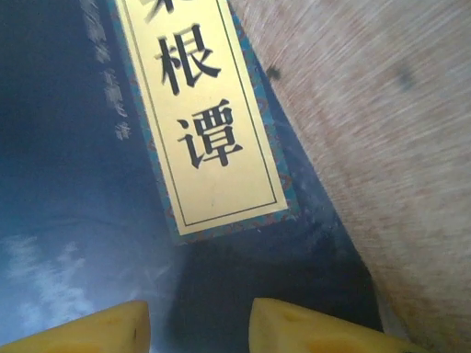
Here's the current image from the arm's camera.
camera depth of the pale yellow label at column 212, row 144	9.9 centimetres
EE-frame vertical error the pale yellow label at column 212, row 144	3.8 centimetres up
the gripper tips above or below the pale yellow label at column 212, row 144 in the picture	below
